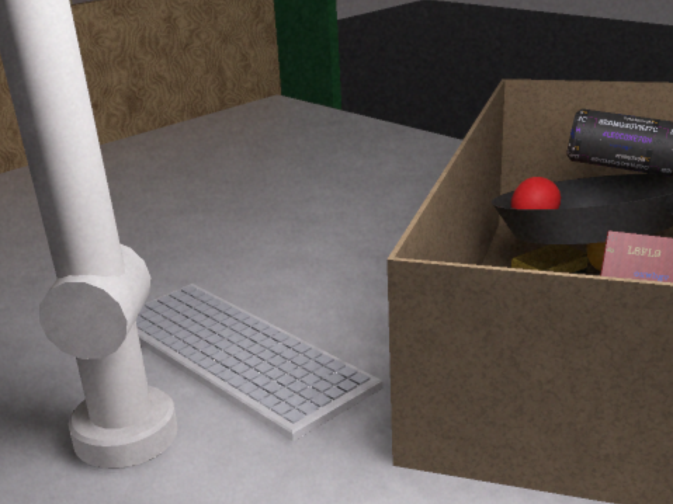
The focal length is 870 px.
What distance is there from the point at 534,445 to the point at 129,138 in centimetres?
131.8

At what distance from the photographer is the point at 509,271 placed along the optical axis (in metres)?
0.708

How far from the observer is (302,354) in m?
1.000

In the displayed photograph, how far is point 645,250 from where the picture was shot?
771mm

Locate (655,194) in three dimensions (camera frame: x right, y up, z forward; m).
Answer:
(0.404, 0.072, 1.127)

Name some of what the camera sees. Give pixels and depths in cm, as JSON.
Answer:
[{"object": "jar", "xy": [632, 142], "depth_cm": 106.3}, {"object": "keyboard", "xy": [252, 361], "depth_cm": 98.6}, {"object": "pan", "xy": [642, 211], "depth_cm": 97.4}, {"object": "sponge", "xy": [552, 260], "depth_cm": 115.2}]

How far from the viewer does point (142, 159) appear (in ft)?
5.669

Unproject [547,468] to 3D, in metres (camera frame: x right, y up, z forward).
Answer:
(0.189, -0.194, 0.776)

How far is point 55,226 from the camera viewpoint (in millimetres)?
762

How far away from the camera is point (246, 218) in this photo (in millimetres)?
1421

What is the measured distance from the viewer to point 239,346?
1.021 metres

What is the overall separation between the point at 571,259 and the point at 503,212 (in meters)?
0.155

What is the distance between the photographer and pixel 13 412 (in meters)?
0.947

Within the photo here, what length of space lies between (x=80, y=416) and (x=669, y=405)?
1.826ft
